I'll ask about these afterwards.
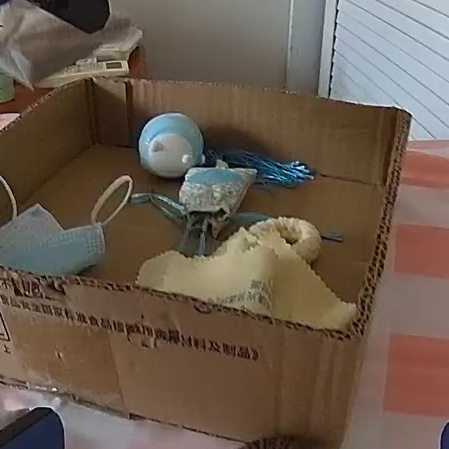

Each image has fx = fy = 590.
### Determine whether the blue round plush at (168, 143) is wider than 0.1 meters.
no

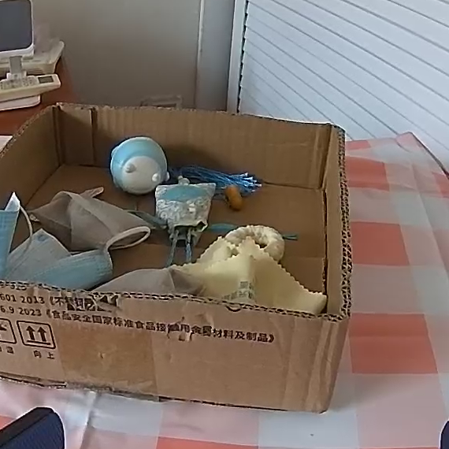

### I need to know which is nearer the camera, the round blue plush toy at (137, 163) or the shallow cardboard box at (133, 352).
the shallow cardboard box

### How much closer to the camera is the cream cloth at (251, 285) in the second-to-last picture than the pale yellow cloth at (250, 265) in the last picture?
0.081 meters

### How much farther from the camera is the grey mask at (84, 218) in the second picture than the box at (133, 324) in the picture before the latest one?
0.167 meters

